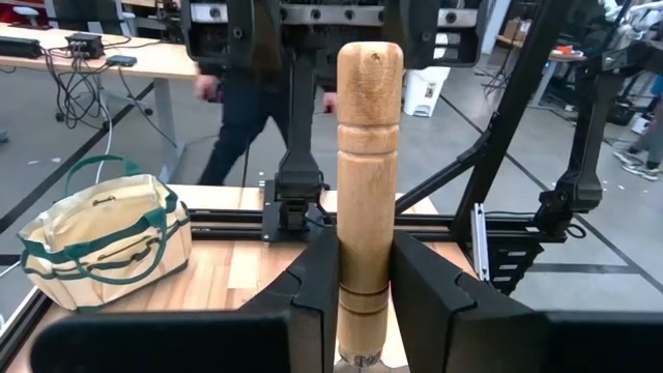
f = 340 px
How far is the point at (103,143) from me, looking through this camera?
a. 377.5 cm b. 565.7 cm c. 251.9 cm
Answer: c.
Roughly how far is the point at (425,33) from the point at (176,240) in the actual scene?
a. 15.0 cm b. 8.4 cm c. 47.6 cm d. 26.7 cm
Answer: c.
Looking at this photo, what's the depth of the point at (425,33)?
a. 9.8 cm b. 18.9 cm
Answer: b.
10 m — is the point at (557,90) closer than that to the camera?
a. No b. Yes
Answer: b.
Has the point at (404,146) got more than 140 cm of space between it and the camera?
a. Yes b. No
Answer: a.
